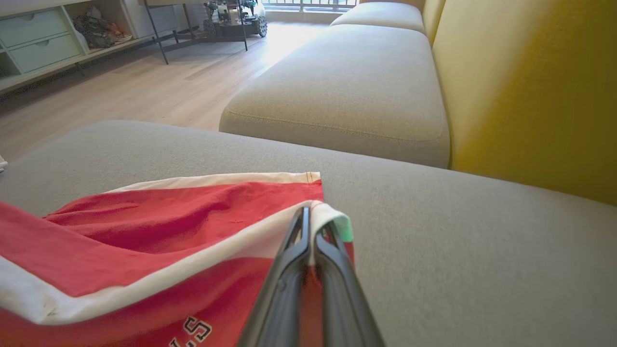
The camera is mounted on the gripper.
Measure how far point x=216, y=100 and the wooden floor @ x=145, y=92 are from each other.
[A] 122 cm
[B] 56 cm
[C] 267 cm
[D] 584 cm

B

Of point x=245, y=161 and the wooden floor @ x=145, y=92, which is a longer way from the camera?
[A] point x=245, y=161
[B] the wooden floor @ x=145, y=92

B

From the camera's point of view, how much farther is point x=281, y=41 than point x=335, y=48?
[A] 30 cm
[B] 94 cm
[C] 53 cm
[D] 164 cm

D

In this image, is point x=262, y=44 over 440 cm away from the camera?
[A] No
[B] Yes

A

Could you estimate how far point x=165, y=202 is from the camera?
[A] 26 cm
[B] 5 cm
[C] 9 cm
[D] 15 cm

A

